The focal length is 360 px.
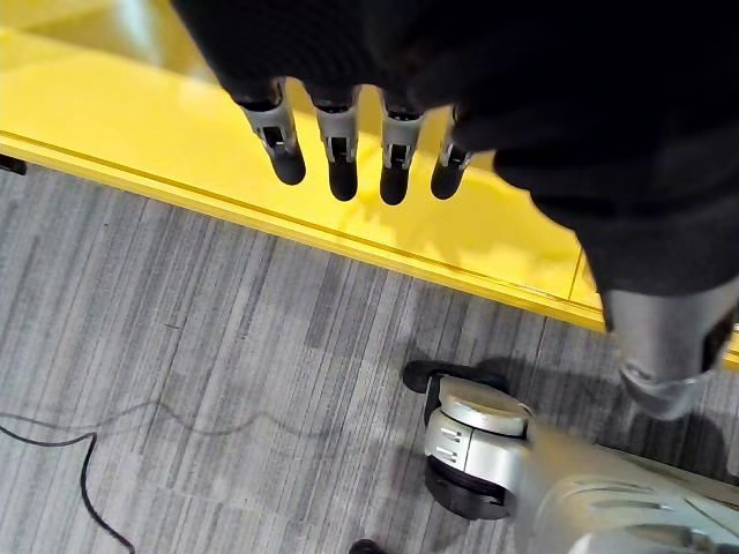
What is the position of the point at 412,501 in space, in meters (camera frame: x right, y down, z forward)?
(0.060, 0.347, 0.622)

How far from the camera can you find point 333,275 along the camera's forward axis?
0.644 meters

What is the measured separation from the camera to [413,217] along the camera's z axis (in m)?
0.370

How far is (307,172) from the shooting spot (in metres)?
0.370

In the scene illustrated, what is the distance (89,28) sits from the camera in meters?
0.376

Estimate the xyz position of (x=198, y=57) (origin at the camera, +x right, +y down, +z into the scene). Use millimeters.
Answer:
(-187, -253, 374)

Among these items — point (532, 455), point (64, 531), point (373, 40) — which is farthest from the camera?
point (64, 531)

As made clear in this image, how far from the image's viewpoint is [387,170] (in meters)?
0.178

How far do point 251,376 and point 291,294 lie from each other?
159mm

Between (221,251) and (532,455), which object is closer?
(532,455)

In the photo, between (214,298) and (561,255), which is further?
(214,298)

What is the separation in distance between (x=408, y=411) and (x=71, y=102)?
1.974ft

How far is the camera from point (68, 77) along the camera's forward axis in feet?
1.225

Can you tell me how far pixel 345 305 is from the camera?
25.19 inches

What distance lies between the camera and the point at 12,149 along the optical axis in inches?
14.59

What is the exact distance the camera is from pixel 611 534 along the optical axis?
0.184 metres

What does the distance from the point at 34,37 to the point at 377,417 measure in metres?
0.659

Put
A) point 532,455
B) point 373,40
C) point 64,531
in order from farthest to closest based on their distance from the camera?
point 64,531 → point 532,455 → point 373,40

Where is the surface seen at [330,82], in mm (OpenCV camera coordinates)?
(-10, -47, 78)

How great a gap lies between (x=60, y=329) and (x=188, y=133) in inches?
19.57

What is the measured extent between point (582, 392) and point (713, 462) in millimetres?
232

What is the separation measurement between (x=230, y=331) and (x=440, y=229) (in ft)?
1.448

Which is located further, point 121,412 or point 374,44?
point 121,412
